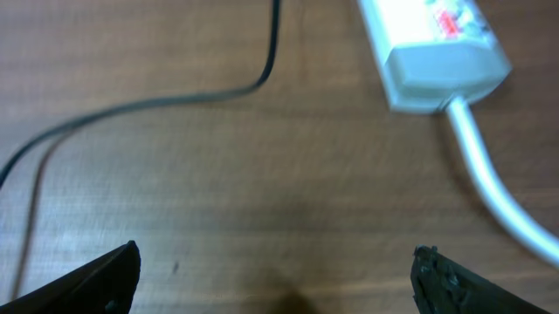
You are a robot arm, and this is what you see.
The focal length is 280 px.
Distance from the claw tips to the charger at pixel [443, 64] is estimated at 142 mm.
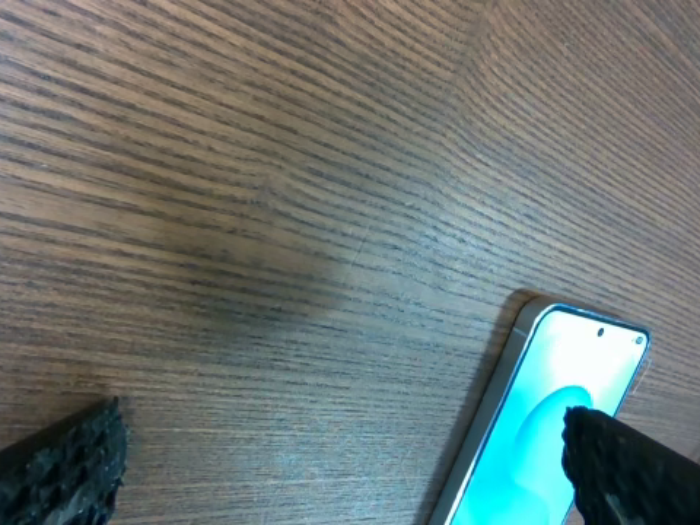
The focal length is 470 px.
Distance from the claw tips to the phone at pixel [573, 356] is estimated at 96 mm.
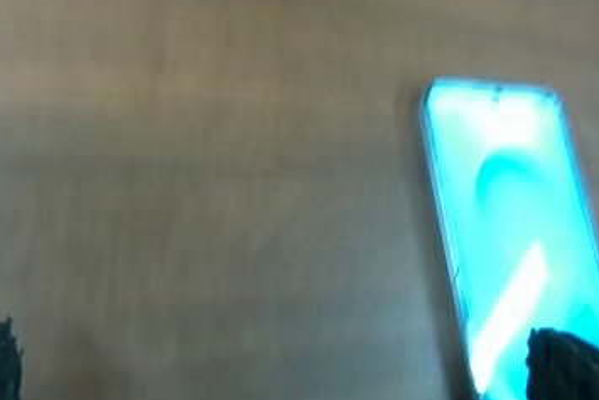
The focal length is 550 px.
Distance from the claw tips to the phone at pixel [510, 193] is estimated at 138 mm.
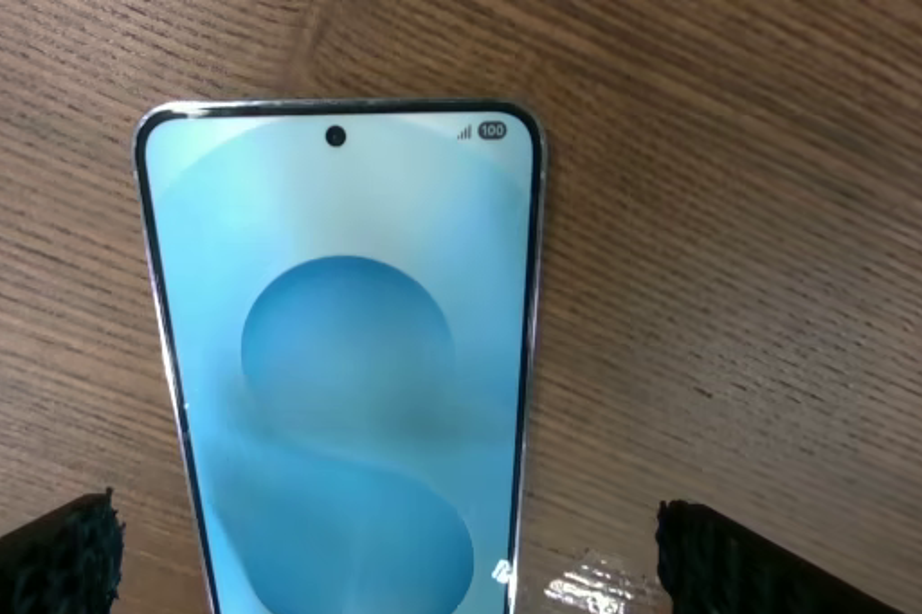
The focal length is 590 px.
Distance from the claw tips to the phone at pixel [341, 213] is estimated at 55 mm.
